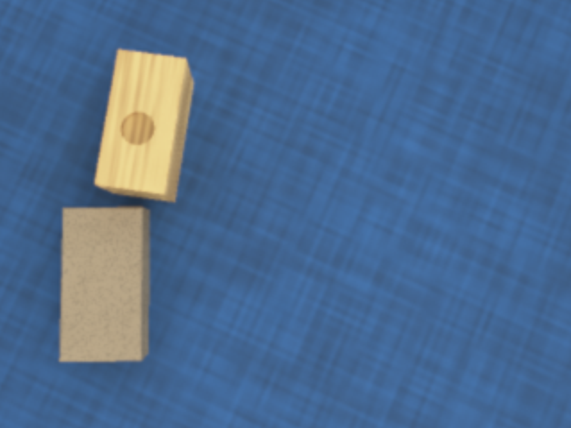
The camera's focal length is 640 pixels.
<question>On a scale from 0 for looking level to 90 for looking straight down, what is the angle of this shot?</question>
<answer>Approx. 85 deg.</answer>
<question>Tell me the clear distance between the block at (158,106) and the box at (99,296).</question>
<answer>Approx. 0.6 cm.</answer>
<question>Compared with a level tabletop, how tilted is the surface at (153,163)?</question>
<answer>Approx. 0 deg.</answer>
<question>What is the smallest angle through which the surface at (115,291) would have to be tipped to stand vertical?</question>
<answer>Approx. 90 deg.</answer>
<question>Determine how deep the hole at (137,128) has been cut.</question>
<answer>Approx. 0.4 cm.</answer>
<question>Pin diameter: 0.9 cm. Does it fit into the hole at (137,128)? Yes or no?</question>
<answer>Yes.</answer>
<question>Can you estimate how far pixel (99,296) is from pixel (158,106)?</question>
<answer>Approx. 9.2 cm.</answer>
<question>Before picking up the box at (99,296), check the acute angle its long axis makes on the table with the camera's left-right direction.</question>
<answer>Approx. 89 deg.</answer>
